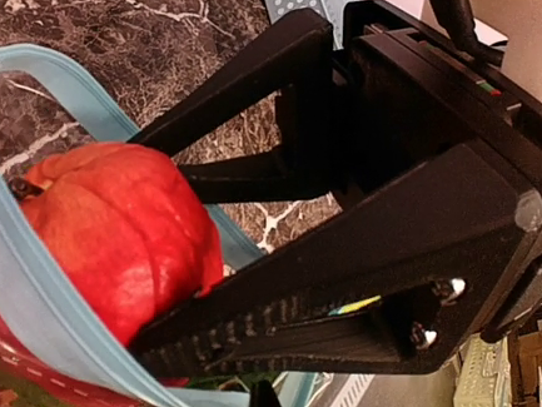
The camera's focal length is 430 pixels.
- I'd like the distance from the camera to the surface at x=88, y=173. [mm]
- 79 mm
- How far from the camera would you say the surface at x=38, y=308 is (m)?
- 0.063 m
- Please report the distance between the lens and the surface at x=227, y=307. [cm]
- 7.5 cm
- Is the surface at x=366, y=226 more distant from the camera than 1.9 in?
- Yes
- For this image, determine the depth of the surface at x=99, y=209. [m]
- 0.075 m
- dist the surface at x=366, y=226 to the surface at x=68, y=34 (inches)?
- 11.0 in
